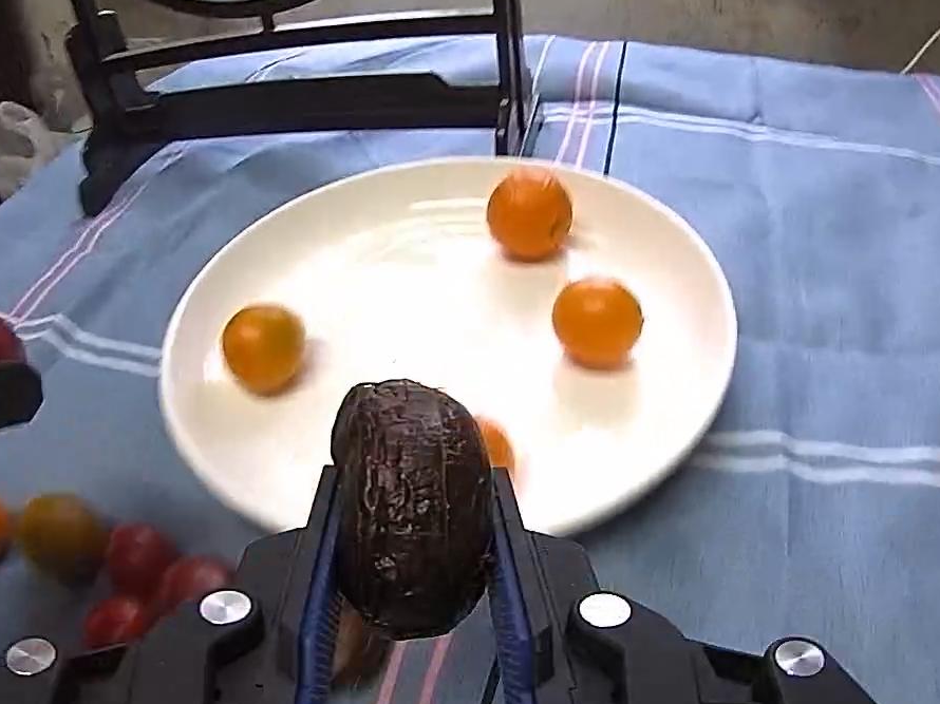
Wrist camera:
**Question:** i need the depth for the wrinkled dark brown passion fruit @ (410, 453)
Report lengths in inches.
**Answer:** Close to 3.9 in.

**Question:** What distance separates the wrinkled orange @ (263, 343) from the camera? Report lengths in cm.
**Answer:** That's 27.8 cm.

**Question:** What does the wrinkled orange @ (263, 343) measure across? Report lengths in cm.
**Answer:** Something like 3.7 cm.

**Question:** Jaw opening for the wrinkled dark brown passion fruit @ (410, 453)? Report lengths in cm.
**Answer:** About 2.4 cm.

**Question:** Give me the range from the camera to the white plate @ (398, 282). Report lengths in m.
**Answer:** I'd estimate 0.344 m.

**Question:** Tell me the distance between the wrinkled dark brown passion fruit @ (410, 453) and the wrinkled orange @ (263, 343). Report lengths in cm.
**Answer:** Estimated: 19.1 cm.

